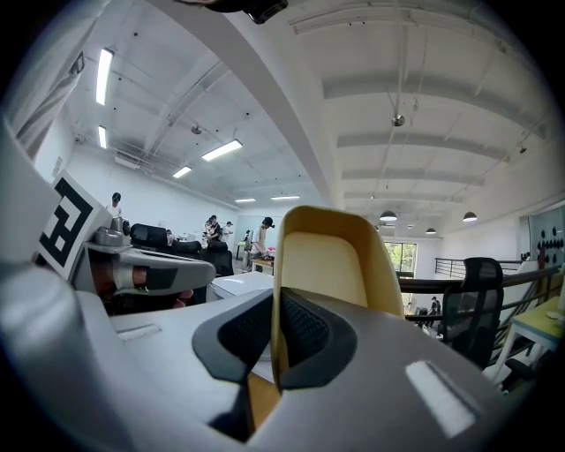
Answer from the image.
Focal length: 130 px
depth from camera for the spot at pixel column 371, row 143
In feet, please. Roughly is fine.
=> I'd estimate 8ft.
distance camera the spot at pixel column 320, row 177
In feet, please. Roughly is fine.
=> Its depth is about 6ft.
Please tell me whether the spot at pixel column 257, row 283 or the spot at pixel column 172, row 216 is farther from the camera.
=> The spot at pixel column 172, row 216 is further away.
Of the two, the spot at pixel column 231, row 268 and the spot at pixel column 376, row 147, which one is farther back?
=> The more distant is the spot at pixel column 376, row 147.
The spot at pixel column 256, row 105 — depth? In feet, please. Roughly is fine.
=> The camera is 7ft from the spot at pixel column 256, row 105.
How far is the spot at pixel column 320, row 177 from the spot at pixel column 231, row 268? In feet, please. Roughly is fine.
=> Roughly 6ft.
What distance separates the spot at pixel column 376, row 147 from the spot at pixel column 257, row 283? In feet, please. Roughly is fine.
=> Looks like 13ft.
